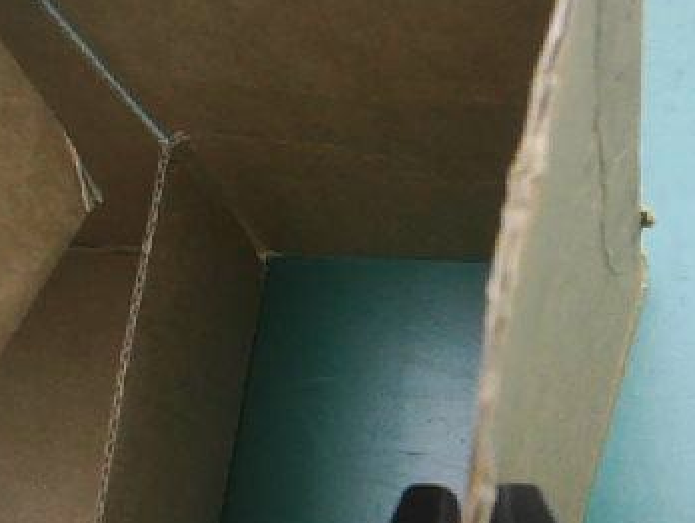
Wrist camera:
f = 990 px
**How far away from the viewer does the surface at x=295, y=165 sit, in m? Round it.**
0.23 m

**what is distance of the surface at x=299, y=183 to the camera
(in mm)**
234 mm

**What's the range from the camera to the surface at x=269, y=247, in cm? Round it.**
27 cm

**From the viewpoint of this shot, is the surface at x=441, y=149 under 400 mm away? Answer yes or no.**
yes

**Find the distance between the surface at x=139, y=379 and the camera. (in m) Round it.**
0.21 m

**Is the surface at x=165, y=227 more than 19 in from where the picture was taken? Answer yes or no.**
no

